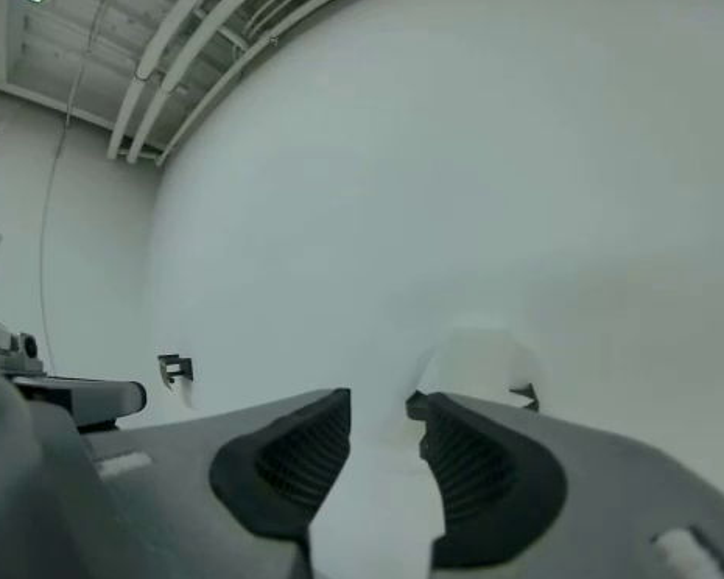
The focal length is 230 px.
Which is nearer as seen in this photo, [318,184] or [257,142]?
[318,184]

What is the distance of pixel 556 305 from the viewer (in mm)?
270

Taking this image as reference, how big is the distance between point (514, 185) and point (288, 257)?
1.612ft

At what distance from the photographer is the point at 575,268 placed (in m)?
0.256

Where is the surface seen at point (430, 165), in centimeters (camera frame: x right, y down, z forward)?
(12.2, -22.4, 38.2)

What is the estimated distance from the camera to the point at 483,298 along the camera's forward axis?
0.327 meters

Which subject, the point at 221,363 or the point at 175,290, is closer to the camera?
the point at 221,363

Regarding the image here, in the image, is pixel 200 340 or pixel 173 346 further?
pixel 173 346

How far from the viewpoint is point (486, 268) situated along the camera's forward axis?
0.326 metres

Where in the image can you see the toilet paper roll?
[483,352]

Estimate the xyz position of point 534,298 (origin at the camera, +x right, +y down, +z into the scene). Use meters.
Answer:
(0.246, 0.014, 0.287)

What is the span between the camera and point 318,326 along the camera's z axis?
0.491 meters

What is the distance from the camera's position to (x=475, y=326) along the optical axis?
331 mm

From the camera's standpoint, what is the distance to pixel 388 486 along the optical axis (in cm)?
38.6

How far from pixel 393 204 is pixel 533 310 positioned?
0.297 m

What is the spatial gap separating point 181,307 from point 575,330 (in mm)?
1319

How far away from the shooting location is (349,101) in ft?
1.649

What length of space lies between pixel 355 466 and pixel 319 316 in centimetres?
32.3
